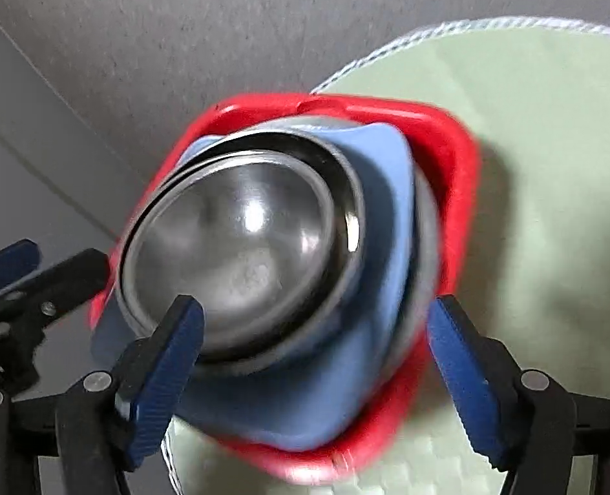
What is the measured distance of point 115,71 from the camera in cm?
99.5

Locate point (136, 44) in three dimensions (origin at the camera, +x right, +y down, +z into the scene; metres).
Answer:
(-0.479, -0.556, 0.928)

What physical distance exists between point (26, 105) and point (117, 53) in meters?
0.313

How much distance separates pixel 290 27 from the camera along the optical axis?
949 millimetres

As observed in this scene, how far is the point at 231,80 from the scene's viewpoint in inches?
43.01

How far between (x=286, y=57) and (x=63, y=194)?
766 mm

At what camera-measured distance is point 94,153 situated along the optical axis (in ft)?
3.734

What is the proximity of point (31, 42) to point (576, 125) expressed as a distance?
1.285 meters

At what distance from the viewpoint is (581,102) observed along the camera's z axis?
0.219 meters

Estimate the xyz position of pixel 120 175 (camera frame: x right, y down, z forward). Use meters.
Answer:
(-0.640, -0.237, 1.244)

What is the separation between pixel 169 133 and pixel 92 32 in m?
0.461

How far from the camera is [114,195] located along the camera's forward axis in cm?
119.7

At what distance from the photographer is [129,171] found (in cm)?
130.4

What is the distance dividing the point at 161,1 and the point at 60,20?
12.30 inches

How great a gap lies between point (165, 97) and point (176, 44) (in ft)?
0.683

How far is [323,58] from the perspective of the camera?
1.052 meters

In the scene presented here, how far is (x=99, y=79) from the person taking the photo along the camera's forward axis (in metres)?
1.012

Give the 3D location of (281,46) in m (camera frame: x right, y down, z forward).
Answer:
(-0.068, -0.560, 1.000)
